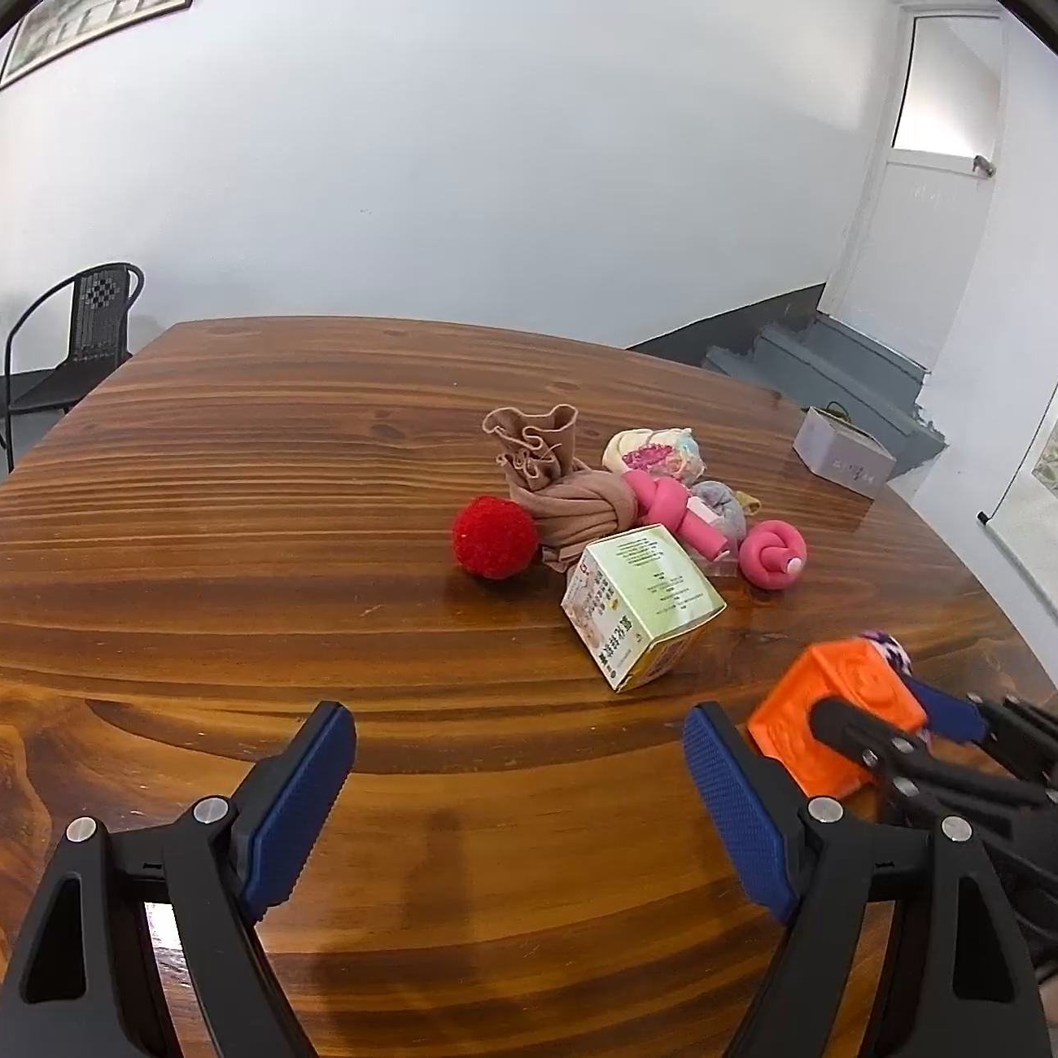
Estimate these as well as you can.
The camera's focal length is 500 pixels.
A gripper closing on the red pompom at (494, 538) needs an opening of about 4 cm.
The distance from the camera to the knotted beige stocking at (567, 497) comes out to 25 cm.
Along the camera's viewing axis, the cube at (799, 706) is 18 cm out.
